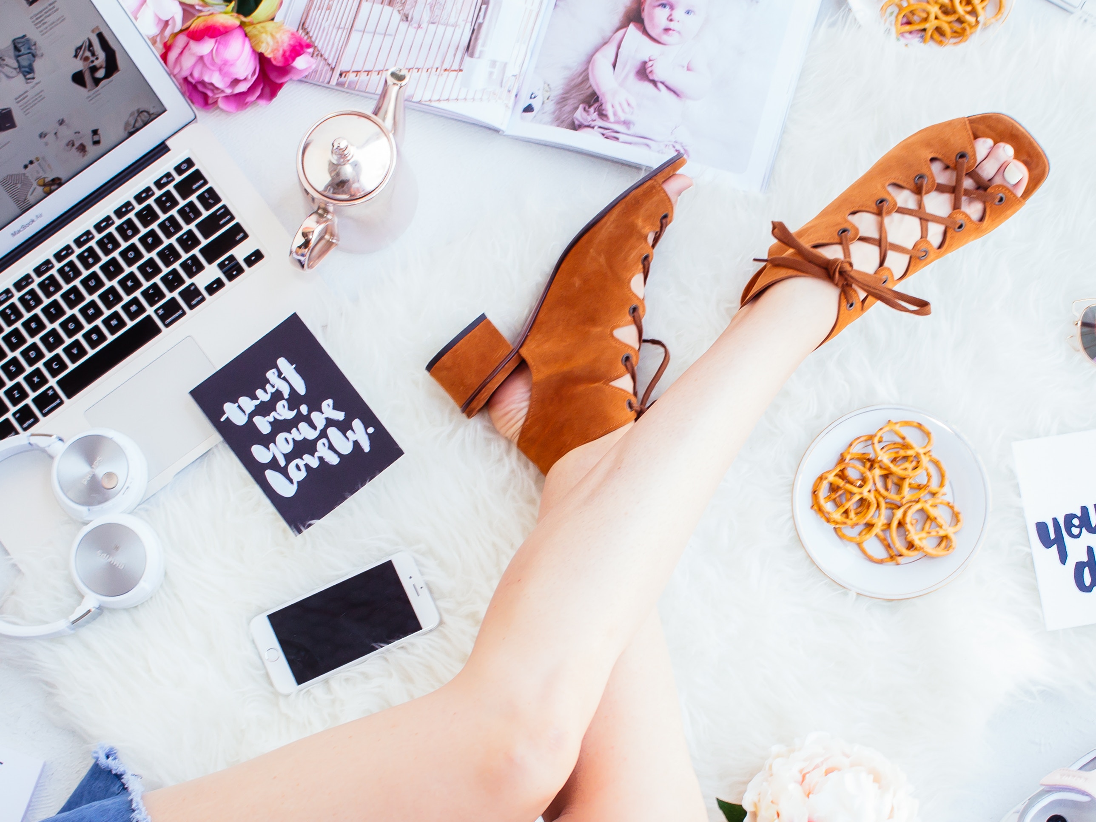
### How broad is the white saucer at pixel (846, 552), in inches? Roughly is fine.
6

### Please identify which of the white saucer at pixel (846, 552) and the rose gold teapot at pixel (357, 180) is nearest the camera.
rose gold teapot

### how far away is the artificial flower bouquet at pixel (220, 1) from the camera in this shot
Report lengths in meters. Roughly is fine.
0.83

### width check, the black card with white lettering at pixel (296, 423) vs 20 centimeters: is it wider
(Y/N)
N

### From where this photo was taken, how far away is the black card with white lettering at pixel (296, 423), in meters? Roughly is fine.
0.84

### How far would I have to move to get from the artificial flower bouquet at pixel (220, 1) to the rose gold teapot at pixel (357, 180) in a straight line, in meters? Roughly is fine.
0.22

